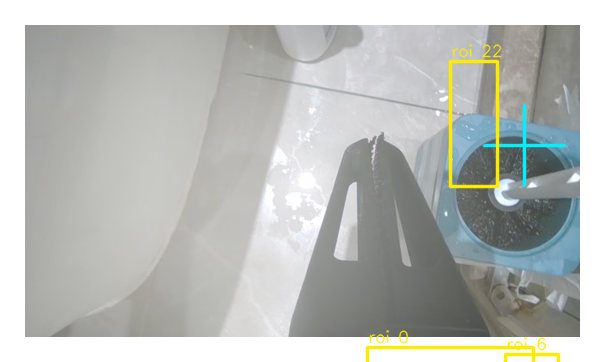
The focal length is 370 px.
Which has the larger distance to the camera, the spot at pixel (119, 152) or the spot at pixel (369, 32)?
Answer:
The spot at pixel (369, 32)
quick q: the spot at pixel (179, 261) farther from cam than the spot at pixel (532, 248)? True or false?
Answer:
True
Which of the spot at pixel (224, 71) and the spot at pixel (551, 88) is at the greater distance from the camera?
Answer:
The spot at pixel (224, 71)
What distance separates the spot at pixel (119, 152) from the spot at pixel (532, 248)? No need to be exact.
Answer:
13 in
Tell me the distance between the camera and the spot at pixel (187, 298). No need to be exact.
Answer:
18 in
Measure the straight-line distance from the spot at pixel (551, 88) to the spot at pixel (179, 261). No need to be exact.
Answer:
19 in
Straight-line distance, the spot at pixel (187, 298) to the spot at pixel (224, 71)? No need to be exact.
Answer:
11 in
